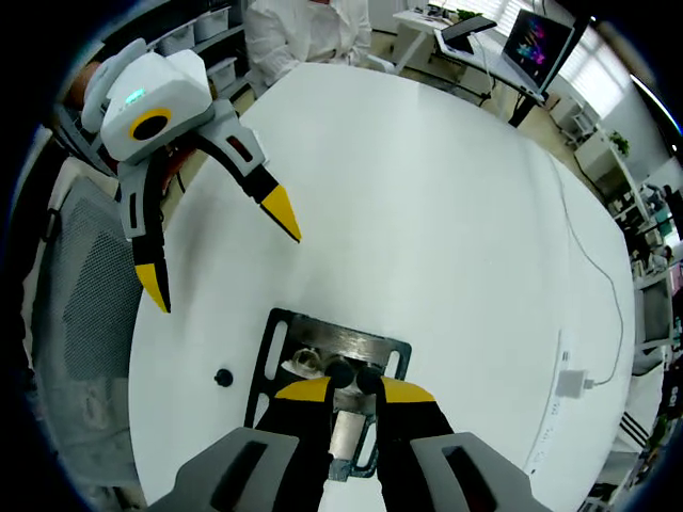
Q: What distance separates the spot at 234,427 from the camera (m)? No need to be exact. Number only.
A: 0.16
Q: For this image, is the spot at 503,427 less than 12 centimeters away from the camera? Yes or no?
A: no
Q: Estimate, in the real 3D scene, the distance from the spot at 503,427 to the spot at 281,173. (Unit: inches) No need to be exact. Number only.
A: 16
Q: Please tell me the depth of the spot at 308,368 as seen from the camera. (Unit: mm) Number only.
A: 146
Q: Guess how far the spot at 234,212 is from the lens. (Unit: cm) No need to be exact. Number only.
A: 22
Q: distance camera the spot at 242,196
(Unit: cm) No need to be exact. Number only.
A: 23
